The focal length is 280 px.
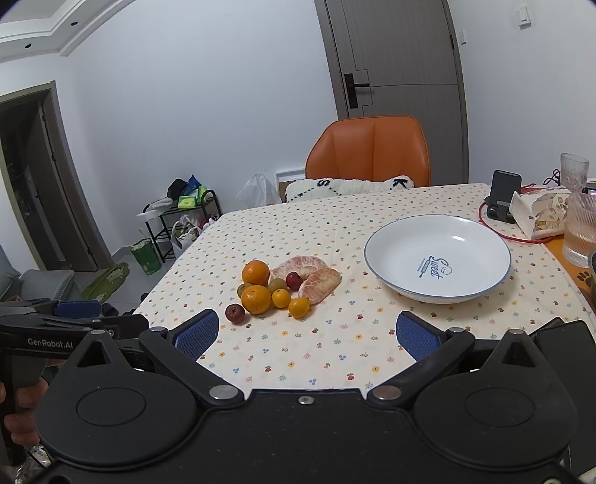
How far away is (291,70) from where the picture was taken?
1572mm

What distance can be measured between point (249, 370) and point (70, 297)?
1.570 metres

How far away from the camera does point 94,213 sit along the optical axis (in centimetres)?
220.3

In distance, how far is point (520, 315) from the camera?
0.832 feet

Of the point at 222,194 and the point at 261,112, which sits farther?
the point at 222,194

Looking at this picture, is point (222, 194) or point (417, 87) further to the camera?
point (222, 194)

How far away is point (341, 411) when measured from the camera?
51mm

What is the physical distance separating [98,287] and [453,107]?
3.287 meters

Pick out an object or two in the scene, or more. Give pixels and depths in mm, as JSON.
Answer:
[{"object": "bowl", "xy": [438, 257], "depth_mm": 384}]

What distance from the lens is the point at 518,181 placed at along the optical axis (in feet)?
1.438

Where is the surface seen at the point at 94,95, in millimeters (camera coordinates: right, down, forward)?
(-1944, -1382, 1701)

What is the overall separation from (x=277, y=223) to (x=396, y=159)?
1.700 feet

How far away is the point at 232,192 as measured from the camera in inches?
81.45

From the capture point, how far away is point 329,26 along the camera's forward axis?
1.373m

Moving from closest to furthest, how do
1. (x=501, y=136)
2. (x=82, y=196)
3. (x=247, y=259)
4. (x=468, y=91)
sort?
1. (x=247, y=259)
2. (x=501, y=136)
3. (x=468, y=91)
4. (x=82, y=196)

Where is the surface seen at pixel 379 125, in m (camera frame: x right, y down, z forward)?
(0.268, -0.442, 0.926)

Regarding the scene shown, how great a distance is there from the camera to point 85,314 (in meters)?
0.220

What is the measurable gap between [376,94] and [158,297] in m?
1.724
